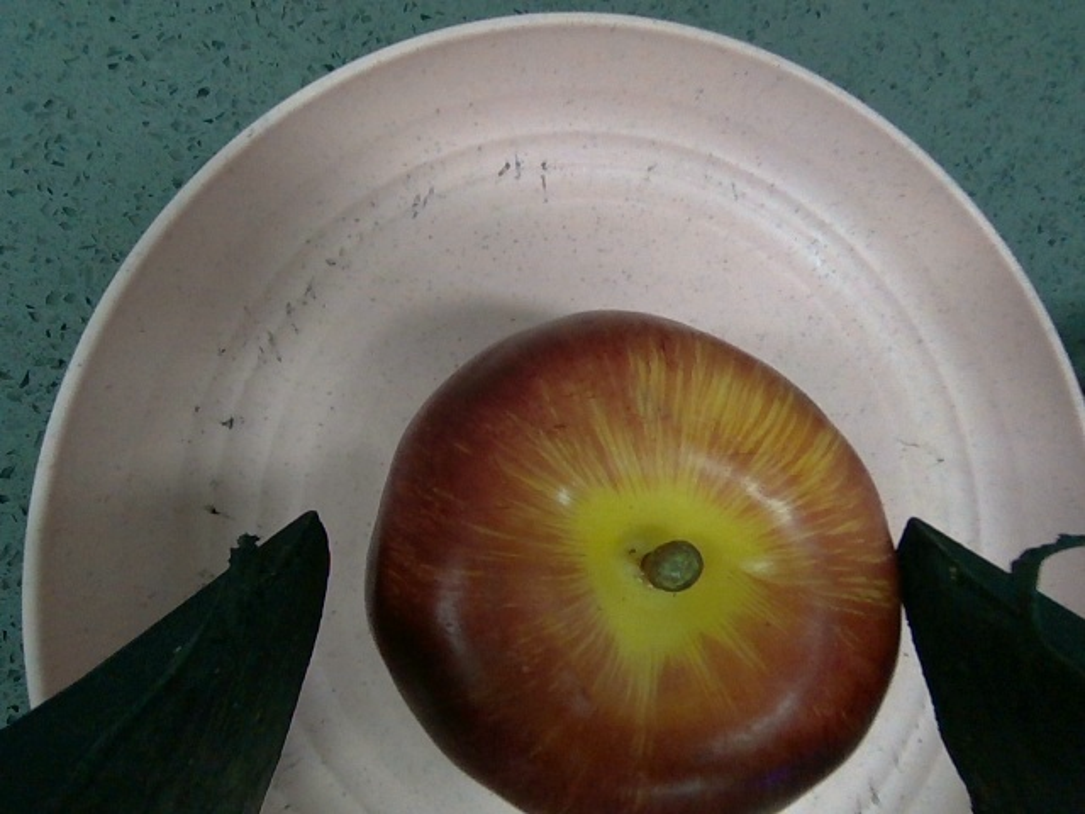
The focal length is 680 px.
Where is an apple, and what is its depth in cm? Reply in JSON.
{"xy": [634, 602], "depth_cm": 8.2}
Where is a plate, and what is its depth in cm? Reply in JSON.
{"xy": [487, 178], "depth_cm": 15.3}
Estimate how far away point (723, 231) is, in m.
0.173
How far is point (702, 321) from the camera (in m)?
0.170
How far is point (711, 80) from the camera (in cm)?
15.8
